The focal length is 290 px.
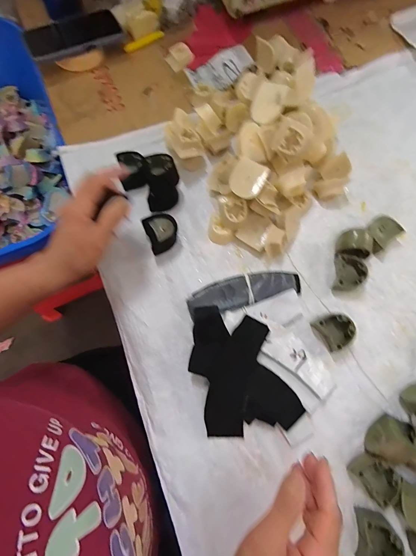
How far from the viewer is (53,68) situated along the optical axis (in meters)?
0.49

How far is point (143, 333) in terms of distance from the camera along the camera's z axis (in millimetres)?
383

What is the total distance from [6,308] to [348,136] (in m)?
0.55

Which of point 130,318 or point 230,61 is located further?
point 230,61

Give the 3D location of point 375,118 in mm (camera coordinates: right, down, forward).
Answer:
(285, -270, 490)

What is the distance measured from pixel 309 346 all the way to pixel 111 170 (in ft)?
1.08

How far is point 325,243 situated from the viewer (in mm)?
423

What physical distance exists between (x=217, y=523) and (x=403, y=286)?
1.230ft

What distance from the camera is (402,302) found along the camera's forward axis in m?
0.40

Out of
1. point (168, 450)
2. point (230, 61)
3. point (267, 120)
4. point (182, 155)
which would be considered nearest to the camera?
point (168, 450)

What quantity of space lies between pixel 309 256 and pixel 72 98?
1.551ft

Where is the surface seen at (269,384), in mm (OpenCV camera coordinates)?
(75, 128, 349)

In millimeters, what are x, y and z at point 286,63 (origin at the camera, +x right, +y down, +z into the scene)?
(125, -340, 458)

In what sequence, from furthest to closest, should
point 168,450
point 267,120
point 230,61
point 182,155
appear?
point 230,61 → point 182,155 → point 267,120 → point 168,450

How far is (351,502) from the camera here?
1.091 feet

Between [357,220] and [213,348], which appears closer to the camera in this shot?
[213,348]

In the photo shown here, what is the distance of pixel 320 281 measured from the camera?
1.330ft

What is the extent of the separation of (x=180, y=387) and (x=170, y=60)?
0.56 meters

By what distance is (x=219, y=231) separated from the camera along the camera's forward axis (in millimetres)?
418

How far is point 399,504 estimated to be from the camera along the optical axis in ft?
1.01

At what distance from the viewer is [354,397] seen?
1.182 feet

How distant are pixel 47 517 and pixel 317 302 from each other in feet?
1.22
